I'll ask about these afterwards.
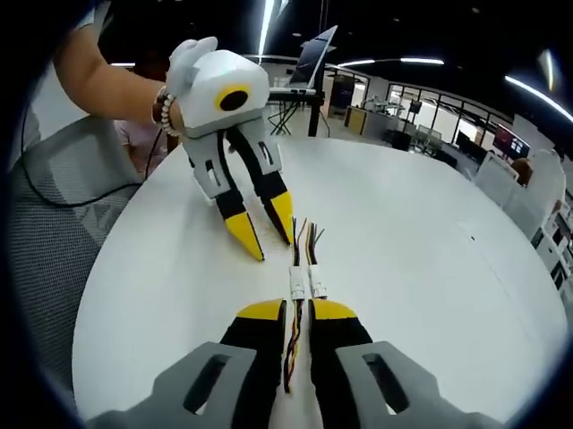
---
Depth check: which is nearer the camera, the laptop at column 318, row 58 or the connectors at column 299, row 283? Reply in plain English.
The closer one is the connectors.
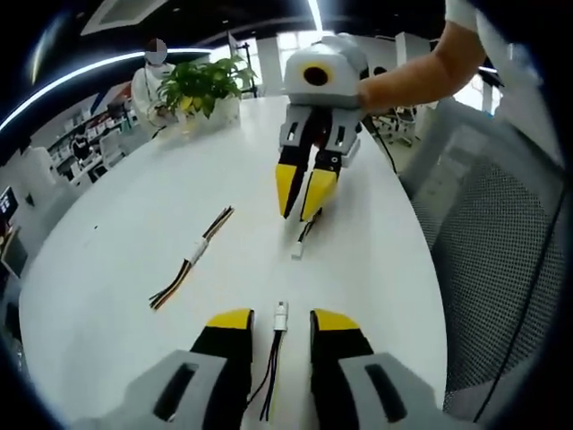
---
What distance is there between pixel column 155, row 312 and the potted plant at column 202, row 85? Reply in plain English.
It's about 26.4 inches.
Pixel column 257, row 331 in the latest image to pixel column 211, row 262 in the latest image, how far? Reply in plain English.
It comes to 3.5 inches.
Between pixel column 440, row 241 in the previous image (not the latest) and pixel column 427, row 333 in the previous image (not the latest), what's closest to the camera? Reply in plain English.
Pixel column 427, row 333 in the previous image (not the latest) is in front.
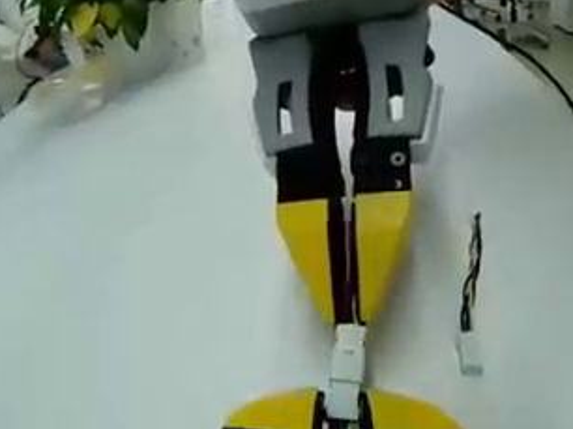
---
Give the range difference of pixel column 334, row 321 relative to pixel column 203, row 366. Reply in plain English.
Close to -1.4 inches.
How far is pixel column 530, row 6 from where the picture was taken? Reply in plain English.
About 116.0 inches from the camera.
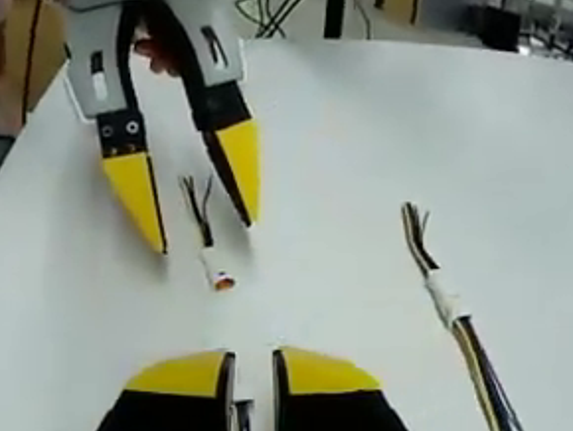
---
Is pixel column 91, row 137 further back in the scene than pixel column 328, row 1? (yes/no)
no
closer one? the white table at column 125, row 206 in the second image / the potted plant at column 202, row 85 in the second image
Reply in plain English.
Closer: the white table
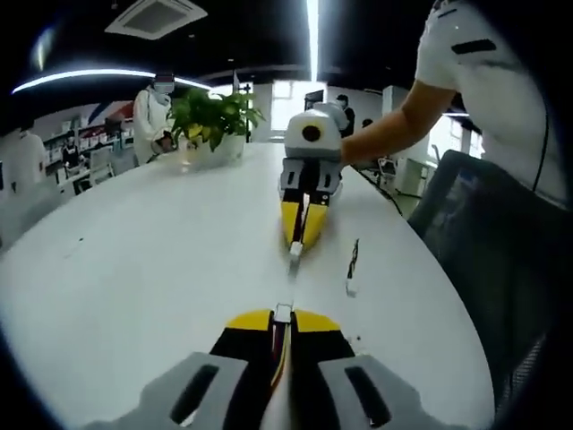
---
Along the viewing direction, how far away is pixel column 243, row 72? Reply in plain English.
It's 156.6 inches away.
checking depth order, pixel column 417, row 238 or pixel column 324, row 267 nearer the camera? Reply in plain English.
Pixel column 324, row 267 is nearer.
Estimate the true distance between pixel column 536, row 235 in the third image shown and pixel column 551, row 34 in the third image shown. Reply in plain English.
Somewhere around 146.7 inches.
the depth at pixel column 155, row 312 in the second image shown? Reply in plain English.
Approximately 5.5 inches.
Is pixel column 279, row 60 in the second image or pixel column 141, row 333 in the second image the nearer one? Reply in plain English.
Pixel column 141, row 333 in the second image, it seems.
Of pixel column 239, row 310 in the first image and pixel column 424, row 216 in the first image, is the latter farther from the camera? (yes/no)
yes
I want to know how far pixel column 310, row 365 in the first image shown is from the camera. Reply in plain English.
Around 4.1 inches.
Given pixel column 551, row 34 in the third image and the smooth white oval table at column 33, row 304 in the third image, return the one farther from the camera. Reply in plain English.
It would be pixel column 551, row 34 in the third image.
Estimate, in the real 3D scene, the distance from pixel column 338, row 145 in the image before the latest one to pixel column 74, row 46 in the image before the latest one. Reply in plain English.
Best guess: 8.3 inches.
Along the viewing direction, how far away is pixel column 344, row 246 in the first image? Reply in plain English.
Its depth is about 7.9 inches.
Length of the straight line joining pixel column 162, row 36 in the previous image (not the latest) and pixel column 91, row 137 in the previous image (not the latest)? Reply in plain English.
The distance is about 5.5 inches.
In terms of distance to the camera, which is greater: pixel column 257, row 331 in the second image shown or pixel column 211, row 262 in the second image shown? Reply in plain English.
It would be pixel column 211, row 262 in the second image shown.
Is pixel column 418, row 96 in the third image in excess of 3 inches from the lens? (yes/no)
yes
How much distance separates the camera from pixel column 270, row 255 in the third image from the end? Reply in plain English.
Close to 8.7 inches.
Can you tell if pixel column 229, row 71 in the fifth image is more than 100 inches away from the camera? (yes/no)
yes
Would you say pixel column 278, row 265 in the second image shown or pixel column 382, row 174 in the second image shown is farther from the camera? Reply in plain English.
The farther one is pixel column 382, row 174 in the second image shown.
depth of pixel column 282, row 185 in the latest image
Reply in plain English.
Roughly 9.0 inches from the viewpoint.
